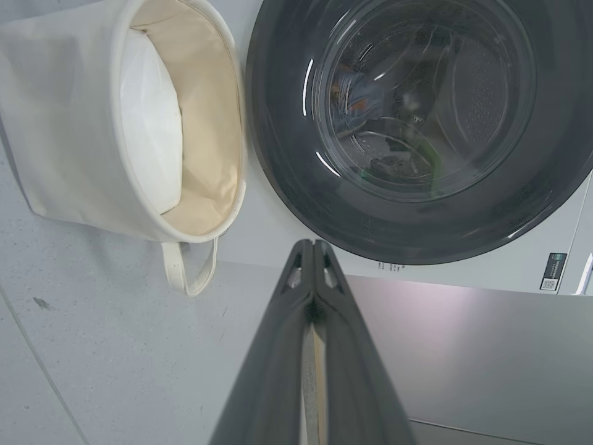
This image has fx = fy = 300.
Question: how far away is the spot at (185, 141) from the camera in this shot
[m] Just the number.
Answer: 0.389

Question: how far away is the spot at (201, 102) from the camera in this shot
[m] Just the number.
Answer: 0.371

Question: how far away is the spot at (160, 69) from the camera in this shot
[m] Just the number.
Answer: 0.327

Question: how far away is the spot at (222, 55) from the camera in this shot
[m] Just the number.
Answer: 0.335

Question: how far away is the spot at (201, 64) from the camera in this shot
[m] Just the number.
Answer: 0.342

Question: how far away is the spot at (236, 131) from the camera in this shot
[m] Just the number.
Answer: 0.387

